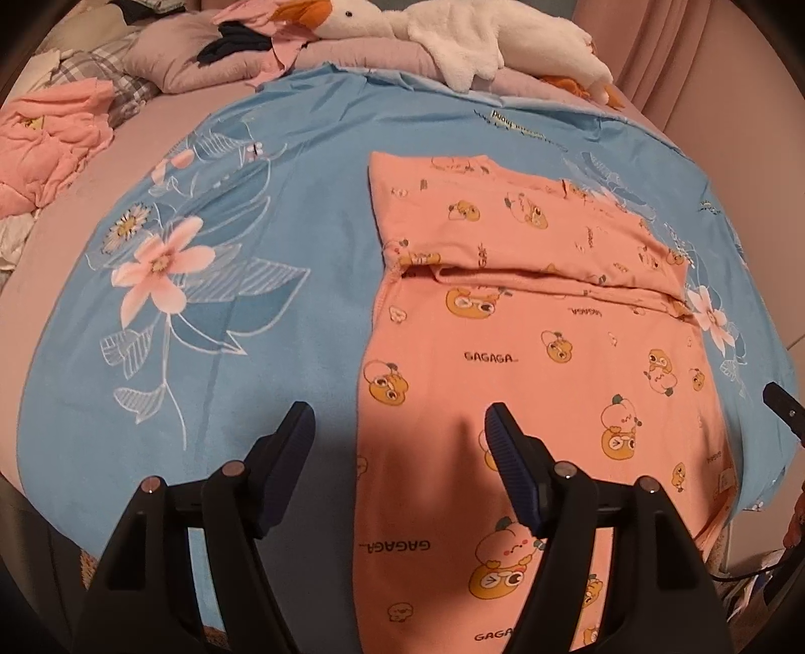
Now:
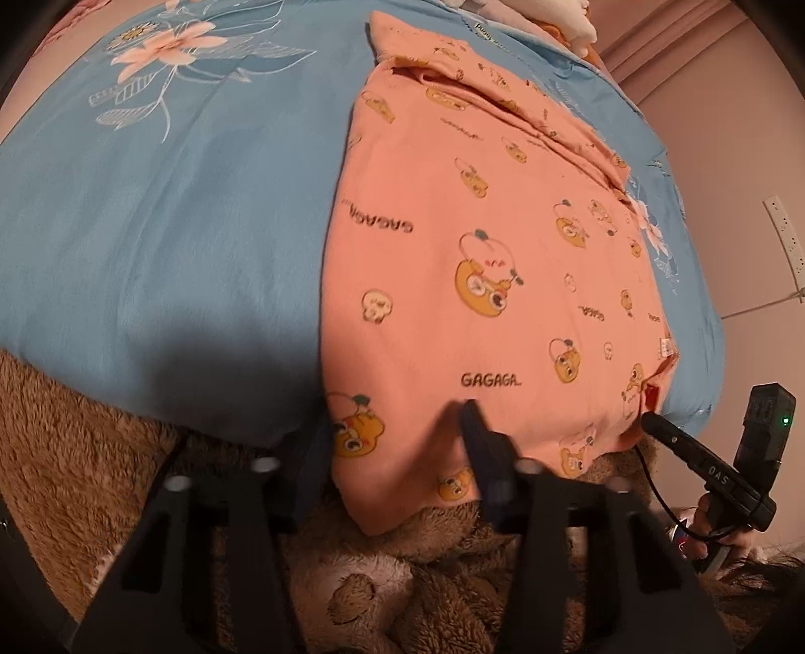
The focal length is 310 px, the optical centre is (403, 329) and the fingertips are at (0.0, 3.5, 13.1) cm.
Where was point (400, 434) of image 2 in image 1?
out of view
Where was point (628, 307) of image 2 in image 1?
[679, 481]
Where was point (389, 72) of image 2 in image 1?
[397, 286]
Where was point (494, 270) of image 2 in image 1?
[513, 554]
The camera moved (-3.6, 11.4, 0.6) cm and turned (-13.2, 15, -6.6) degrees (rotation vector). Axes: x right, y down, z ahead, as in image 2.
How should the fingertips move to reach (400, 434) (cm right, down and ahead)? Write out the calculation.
In image 1: out of view, so can't triangulate
Estimated depth ≈ 11.5 cm
Right of the camera ≈ -0.1 cm
Down from the camera ≈ 4.1 cm
Offset = (right, down, depth) − fingertips = (-0.1, 4.1, 11.5) − (0.0, 3.5, 13.1) = (-0.1, 0.6, -1.6) cm
Between the fingers? yes
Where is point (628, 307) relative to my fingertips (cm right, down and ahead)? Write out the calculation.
In image 1: (679, 481)
Lens distortion: too large to triangulate
Estimated depth ≈ 21.1 cm
Right of the camera ≈ 19.0 cm
Down from the camera ≈ -1.9 cm
Offset = (right, down, depth) − fingertips = (19.0, -1.9, 21.1) − (0.0, 3.5, 13.1) = (19.0, -5.4, 8.0) cm
Between the fingers? no
